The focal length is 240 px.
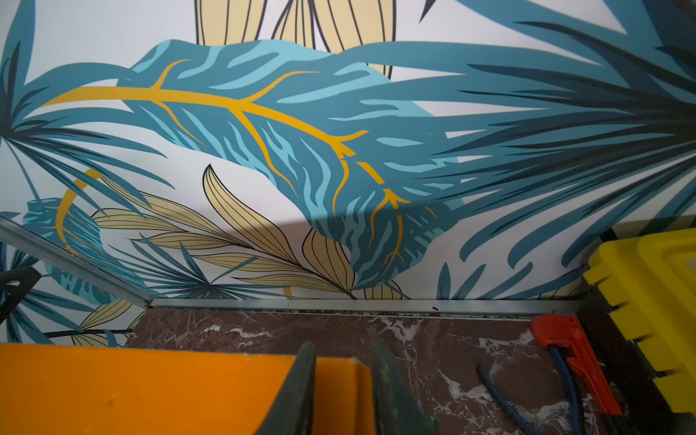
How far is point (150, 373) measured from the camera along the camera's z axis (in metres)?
0.097

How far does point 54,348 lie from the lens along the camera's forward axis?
109mm

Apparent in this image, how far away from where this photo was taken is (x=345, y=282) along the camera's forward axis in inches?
19.03

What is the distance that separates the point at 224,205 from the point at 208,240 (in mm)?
121

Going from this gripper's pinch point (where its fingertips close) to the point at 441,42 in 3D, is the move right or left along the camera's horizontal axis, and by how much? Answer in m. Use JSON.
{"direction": "right", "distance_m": 0.077}

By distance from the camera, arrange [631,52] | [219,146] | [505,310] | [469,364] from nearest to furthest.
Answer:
[631,52]
[219,146]
[469,364]
[505,310]

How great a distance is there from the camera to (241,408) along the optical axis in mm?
85

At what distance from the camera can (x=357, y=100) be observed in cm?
23.3

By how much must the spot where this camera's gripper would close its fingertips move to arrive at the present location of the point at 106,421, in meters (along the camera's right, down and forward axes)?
(-0.090, 0.022, -0.003)

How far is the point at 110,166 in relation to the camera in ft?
1.165

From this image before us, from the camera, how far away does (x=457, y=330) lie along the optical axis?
1.329 feet

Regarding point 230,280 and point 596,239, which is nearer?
point 596,239

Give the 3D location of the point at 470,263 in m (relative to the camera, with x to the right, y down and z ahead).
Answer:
(0.199, 0.071, 0.378)

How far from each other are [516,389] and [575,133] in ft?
1.040

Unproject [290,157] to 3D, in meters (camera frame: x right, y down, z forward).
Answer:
(-0.062, -0.063, 0.294)

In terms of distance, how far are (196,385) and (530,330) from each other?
0.453 meters

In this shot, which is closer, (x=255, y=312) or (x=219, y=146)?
(x=219, y=146)

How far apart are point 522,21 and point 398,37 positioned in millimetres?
87

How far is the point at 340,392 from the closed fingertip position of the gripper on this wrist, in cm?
1.3

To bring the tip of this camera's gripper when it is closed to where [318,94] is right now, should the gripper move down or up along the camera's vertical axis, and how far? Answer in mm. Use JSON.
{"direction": "up", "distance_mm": 158}

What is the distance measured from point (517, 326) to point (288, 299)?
449 millimetres

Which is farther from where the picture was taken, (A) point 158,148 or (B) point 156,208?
(B) point 156,208

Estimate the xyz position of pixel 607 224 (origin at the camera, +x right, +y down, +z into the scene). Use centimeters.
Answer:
(30.8, 1.2, 28.3)

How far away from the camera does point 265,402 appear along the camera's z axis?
0.279 feet

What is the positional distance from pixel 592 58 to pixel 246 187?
367mm

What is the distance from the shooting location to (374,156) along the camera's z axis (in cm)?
27.4

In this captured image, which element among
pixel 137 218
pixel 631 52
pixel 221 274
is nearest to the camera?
pixel 631 52
